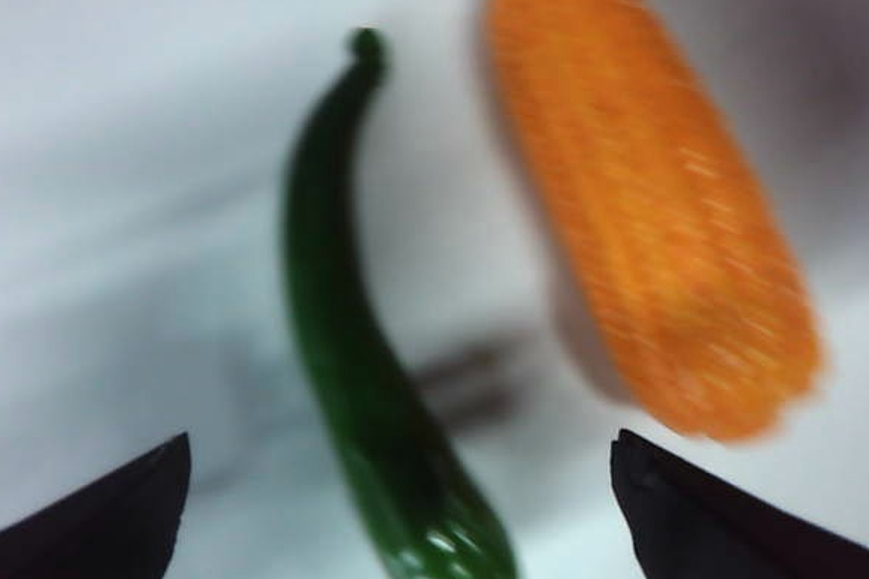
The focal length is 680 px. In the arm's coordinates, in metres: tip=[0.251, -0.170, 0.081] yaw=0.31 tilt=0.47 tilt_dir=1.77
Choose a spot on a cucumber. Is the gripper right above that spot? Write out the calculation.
Cucumber: at (377, 393)
Going straight down, the gripper lands at: (397, 447)
Error right in the picture ~ -0.004 m
Error up in the picture ~ 0.013 m
Picture right, in the arm's axes = (cos(yaw), sin(yaw)) = (cos(0.31), sin(0.31)) = (0.952, 0.305)
Picture up, in the arm's axes = (-sin(yaw), cos(yaw)) = (-0.305, 0.952)
Move = error right * picture right + error up * picture up = -0.004 * (0.952, 0.305) + 0.013 * (-0.305, 0.952) = (-0.008, 0.011) m
Target = tip + move = (0.251, -0.170) + (-0.008, 0.011) = (0.243, -0.159) m
Length of the move = sqrt((-0.008)**2 + 0.011**2) = 0.014 m
Lined up (within 0.02 m)? 0.014 < 0.02, so yes
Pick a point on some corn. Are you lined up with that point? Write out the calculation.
Corn: at (653, 215)
Going straight down, the gripper lands at: (397, 447)
Error right in the picture ~ 0.059 m
Error up in the picture ~ 0.053 m
Picture right, in the arm's axes = (cos(yaw), sin(yaw)) = (cos(0.31), sin(0.31)) = (0.952, 0.305)
Picture up, in the arm's axes = (-sin(yaw), cos(yaw)) = (-0.305, 0.952)
Move = error right * picture right + error up * picture up = 0.059 * (0.952, 0.305) + 0.053 * (-0.305, 0.952) = (0.040, 0.068) m
Target = tip + move = (0.251, -0.170) + (0.040, 0.068) = (0.291, -0.102) m
Length of the move = sqrt(0.040**2 + 0.068**2) = 0.079 m
Lined up (within 0.02 m)? 0.079 >= 0.02, so no
